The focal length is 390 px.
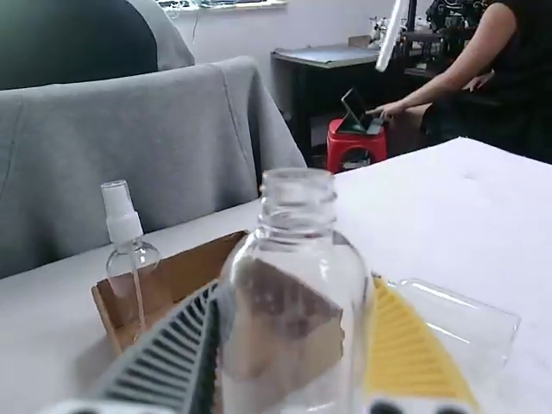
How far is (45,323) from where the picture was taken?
37.5cm

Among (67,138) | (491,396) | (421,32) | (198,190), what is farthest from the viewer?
(421,32)

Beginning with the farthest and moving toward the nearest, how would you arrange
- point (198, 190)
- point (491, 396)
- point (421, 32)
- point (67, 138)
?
1. point (421, 32)
2. point (198, 190)
3. point (67, 138)
4. point (491, 396)

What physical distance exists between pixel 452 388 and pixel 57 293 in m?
0.428

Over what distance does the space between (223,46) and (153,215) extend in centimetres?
145.5

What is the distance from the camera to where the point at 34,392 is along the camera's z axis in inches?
12.07

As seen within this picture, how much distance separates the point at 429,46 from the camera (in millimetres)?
1592

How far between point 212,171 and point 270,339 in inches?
16.71

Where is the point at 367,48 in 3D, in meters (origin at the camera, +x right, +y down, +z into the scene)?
(0.442, -0.776, 1.906)

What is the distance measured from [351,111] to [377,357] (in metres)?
1.495

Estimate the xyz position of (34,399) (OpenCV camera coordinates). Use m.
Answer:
(-0.188, 0.149, 0.300)

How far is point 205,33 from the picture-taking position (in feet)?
5.520

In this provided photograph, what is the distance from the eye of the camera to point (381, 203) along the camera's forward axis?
0.523 metres

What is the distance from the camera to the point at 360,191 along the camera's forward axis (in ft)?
1.841

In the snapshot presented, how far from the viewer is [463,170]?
59.1cm

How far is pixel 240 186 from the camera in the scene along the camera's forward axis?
540mm

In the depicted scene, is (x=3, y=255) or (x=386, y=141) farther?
(x=386, y=141)

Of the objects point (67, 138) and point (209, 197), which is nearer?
point (67, 138)

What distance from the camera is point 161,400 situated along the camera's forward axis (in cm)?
7.7

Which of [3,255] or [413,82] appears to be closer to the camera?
[3,255]

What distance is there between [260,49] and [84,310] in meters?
1.700

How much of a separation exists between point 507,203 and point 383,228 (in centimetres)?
16.8

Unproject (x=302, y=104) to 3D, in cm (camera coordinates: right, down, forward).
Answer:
(11.9, -48.7, 184.0)
